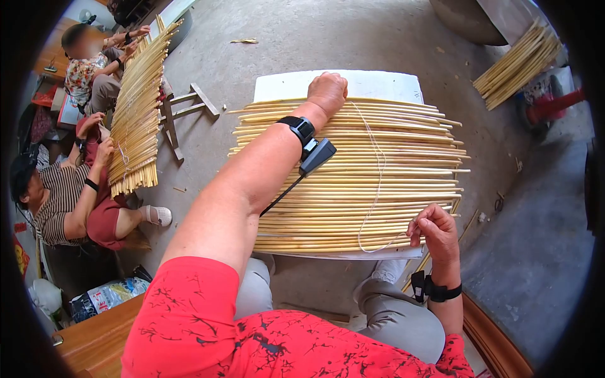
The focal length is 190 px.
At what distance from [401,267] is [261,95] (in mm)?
674

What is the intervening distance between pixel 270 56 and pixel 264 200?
2.310ft

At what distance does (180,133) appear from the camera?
742 millimetres

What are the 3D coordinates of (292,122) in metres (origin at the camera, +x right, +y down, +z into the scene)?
(-0.017, -0.098, 0.282)

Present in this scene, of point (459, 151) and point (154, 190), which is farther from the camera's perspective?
point (154, 190)

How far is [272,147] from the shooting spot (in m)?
0.247

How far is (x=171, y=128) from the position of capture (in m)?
0.613

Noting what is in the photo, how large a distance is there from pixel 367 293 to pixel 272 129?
0.507 m

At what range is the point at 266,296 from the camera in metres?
0.286

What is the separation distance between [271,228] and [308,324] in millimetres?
245

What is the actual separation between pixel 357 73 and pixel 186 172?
2.491 ft

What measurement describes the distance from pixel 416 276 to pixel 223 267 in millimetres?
366

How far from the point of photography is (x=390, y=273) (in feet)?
1.766

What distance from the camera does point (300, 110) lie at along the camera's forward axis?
299mm

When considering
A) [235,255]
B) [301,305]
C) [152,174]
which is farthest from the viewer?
[301,305]

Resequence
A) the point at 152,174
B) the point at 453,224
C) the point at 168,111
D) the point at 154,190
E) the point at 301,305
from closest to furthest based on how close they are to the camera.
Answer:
the point at 453,224 < the point at 152,174 < the point at 168,111 < the point at 301,305 < the point at 154,190

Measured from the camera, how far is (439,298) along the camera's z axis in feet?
0.839

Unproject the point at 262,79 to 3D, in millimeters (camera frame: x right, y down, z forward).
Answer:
(-104, -271, 427)

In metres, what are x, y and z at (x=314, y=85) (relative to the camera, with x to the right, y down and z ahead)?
(0.020, -0.189, 0.328)

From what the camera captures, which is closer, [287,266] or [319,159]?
[319,159]

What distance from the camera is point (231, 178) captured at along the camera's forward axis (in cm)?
20.6

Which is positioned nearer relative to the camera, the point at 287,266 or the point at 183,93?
the point at 287,266

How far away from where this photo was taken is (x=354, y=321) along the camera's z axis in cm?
62.5
